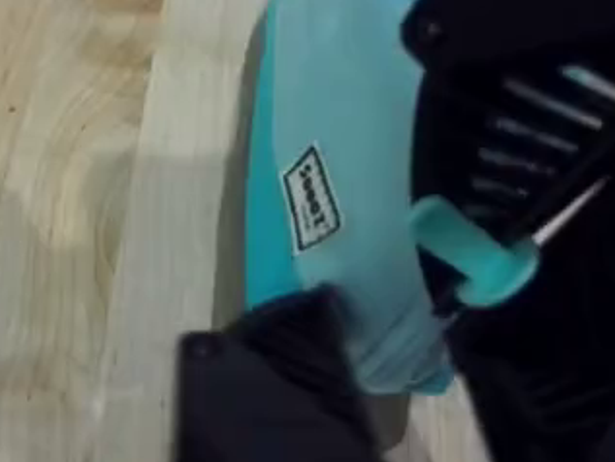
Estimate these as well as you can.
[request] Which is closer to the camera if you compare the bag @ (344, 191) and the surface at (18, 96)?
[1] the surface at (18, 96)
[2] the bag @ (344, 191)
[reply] 2
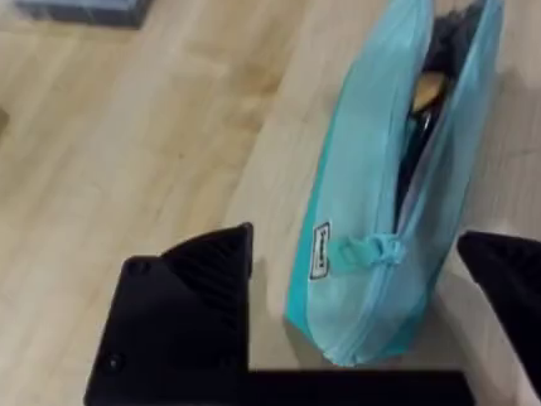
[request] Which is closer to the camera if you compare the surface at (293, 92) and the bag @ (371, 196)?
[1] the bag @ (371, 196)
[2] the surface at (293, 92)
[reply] 1
